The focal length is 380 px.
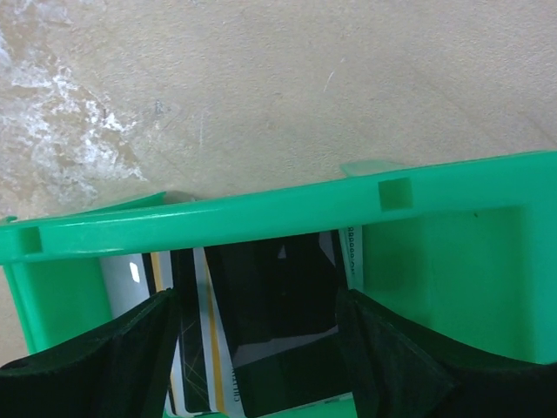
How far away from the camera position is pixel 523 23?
0.15 meters

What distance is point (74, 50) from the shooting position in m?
0.16

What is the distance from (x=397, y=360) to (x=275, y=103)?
0.366 ft

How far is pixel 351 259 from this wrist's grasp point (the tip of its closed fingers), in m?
0.04

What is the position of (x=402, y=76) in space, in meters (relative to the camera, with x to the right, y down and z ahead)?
(0.049, -0.053, 0.153)

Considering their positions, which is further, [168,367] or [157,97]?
[157,97]

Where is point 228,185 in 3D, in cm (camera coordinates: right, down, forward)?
(-2.2, -1.0, 16.5)

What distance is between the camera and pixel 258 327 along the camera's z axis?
0.15m

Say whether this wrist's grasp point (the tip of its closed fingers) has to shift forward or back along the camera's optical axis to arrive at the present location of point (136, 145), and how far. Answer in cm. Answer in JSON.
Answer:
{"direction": "forward", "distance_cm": 2.0}

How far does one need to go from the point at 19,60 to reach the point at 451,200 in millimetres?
186

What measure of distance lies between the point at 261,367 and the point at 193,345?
2.9 centimetres

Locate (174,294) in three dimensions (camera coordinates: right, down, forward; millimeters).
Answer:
(-37, 31, 134)

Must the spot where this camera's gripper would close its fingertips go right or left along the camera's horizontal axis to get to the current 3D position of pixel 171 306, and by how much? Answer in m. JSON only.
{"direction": "left", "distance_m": 0.029}

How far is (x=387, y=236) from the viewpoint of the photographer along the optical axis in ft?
0.50

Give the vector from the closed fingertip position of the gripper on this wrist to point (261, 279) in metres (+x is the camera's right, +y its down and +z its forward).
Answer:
(0.002, -0.010, 0.002)

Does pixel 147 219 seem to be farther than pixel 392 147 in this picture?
No

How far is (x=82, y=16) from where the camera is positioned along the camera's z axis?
15.9 centimetres

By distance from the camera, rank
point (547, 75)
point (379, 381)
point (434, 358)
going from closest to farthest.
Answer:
point (434, 358) < point (379, 381) < point (547, 75)

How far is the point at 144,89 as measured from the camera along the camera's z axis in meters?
0.16

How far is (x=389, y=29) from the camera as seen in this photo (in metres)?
0.15

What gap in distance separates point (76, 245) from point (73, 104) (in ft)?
0.34

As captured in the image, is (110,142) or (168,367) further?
(110,142)

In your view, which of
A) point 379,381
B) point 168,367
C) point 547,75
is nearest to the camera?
point 379,381

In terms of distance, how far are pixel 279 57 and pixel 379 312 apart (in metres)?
0.11

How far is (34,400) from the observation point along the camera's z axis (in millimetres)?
51

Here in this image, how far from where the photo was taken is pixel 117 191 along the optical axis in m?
0.17

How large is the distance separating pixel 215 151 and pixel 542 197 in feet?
0.39
